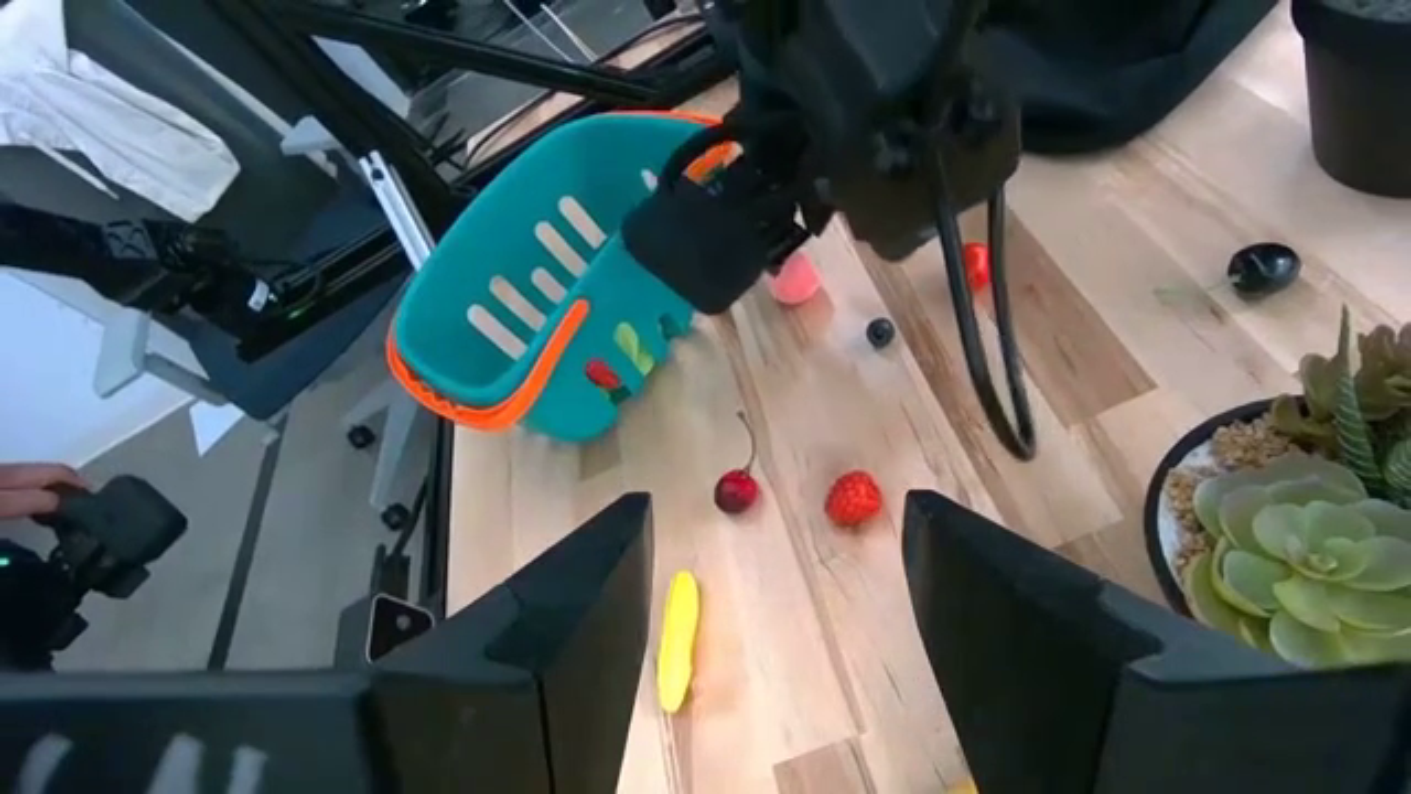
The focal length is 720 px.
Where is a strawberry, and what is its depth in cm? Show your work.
Location: (854, 495)
Edges: (827, 516), (877, 483)
Size in pixels = sqrt((877 - 827)^2 + (516 - 483)^2) = 60 px
Physical size ≈ 2.9 cm
Depth = focal length * physical size / size in pixels = 720 * 2.9 / 60 = 34.8 cm
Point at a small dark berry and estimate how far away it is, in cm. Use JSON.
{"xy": [878, 329], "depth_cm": 40.0}
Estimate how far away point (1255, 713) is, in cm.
4.4
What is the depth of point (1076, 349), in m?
0.35
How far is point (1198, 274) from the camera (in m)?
0.34
